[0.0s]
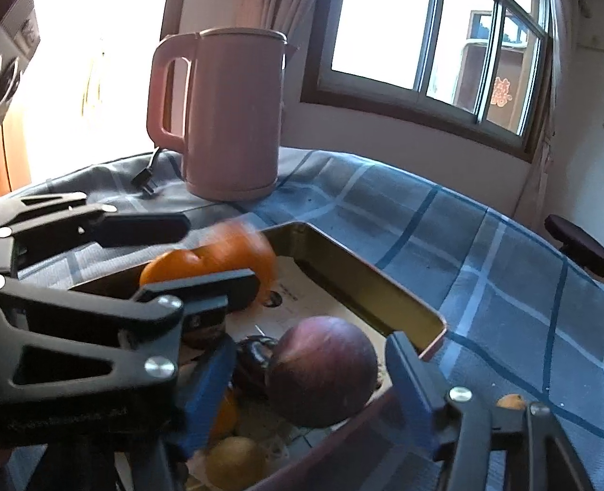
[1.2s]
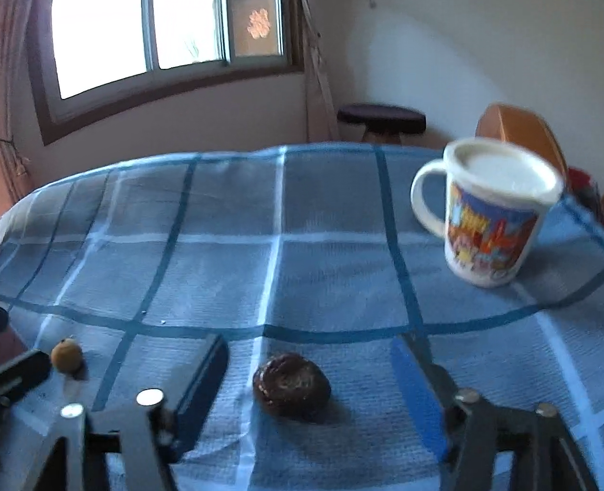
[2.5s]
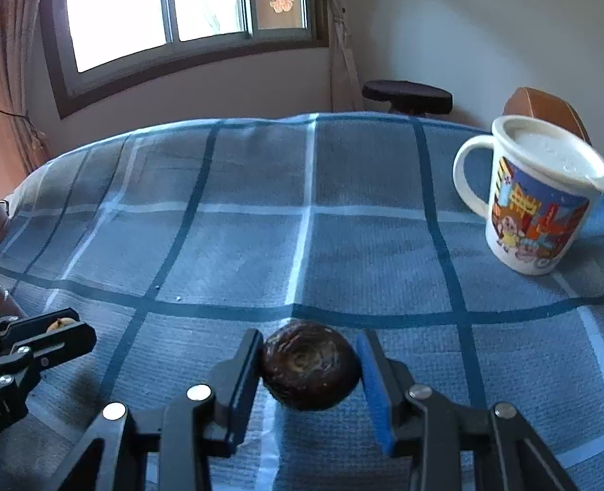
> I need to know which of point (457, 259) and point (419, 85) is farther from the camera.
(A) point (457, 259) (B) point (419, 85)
(B) point (419, 85)
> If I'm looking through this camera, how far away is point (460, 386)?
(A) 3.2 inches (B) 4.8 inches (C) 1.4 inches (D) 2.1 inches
(B) 4.8 inches
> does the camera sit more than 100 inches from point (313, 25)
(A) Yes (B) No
(B) No
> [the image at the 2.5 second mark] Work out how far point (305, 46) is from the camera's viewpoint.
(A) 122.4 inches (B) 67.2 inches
(B) 67.2 inches
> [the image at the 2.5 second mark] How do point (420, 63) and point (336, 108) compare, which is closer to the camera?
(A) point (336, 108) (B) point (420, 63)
(B) point (420, 63)
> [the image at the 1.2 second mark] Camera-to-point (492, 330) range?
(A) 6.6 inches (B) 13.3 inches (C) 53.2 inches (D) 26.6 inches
(A) 6.6 inches
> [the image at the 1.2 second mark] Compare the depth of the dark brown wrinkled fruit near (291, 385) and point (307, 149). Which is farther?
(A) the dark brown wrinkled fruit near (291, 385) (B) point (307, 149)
(B) point (307, 149)
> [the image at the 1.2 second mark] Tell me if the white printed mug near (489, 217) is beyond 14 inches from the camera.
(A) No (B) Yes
(A) No
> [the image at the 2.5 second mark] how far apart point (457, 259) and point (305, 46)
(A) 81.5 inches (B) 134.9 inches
(A) 81.5 inches
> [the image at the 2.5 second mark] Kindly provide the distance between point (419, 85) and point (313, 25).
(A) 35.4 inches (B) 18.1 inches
(A) 35.4 inches
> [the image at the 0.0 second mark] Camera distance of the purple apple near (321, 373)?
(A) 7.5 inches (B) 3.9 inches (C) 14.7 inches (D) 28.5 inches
(B) 3.9 inches
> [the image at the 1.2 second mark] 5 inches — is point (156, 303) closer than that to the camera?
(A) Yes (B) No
(B) No
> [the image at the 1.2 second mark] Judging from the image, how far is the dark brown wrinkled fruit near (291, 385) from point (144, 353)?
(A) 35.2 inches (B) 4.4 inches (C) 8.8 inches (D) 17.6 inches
(B) 4.4 inches
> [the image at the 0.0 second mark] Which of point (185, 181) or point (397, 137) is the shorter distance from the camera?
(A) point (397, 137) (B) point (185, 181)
(B) point (185, 181)
